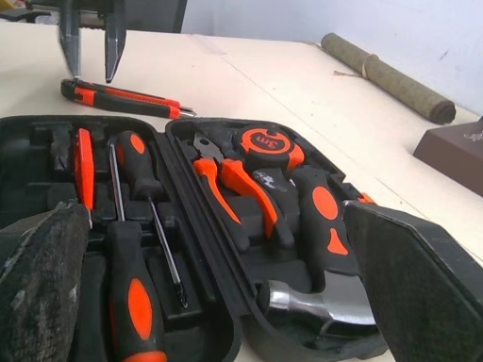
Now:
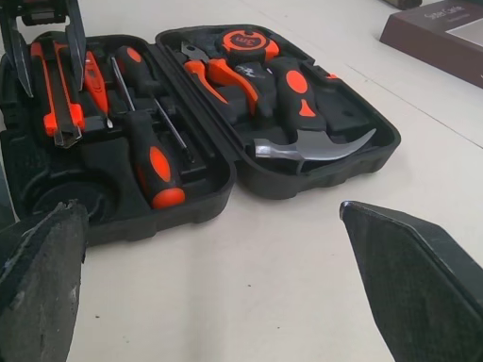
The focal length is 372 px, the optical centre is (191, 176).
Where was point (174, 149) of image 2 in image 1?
[165, 279]
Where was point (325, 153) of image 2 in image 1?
[360, 312]
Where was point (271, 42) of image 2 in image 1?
[296, 147]
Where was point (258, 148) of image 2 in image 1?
[274, 295]
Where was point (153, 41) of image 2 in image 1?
[162, 130]
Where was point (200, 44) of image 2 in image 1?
[215, 138]
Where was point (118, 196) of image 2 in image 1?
[73, 350]
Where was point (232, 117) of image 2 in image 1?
[243, 240]
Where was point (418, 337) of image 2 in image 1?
on the gripper
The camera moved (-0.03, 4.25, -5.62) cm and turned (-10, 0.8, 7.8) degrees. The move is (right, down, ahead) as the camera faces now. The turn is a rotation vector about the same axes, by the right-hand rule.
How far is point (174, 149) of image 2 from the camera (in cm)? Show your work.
Match in image 1: (165, 279)
Lens distortion: small
Corrected for the turn = (165, 279) rotated by (10, -0.8, -7.8) degrees = (170, 215)
Parallax in y = 215 − 149 = 66 px
Pixels from centre = 215 − 176 = 39 px
Depth = (focal length × move down − pixels from centre × move ahead) ÷ parallax = (372 × 4.25 − 39 × (-5.62)) ÷ 66 = (1581 − (-219.18)) ÷ 66 = 1800.18 ÷ 66 = 27.3 cm
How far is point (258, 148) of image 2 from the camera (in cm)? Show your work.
Match in image 1: (274, 295)
Lens distortion: small
Corrected for the turn = (274, 295) rotated by (10, -0.8, -7.8) degrees = (276, 215)
Parallax in y = 215 − 148 = 67 px
Pixels from centre = 215 − 176 = 39 px
Depth = (focal length × move down − pixels from centre × move ahead) ÷ parallax = (372 × 4.25 − 39 × (-5.62)) ÷ 67 = (1581 − (-219.18)) ÷ 67 = 1800.18 ÷ 67 = 26.9 cm
